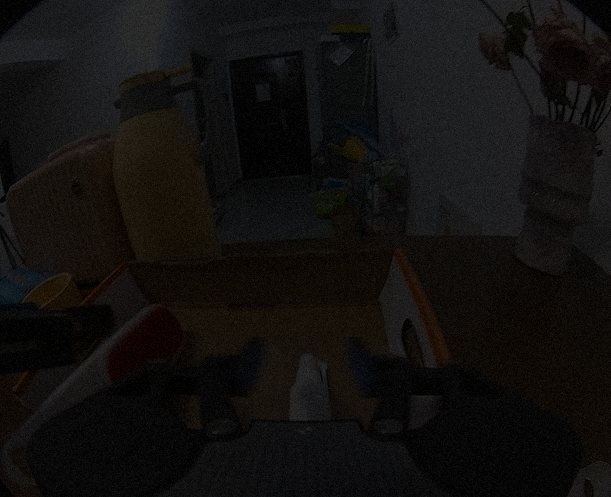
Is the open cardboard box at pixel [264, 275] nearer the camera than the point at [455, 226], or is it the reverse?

That's the open cardboard box at pixel [264, 275].

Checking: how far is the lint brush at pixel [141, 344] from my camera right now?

The lint brush at pixel [141, 344] sits about 18.0 centimetres away.

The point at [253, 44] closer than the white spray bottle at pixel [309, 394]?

no

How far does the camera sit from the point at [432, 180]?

About 132.8 centimetres from the camera.

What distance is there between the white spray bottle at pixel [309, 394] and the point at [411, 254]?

Somewhere around 29.4 centimetres.

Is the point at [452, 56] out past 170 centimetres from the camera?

no

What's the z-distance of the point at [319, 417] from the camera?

It's roughly 16.9 centimetres from the lens.

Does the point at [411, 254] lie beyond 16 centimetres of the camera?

yes

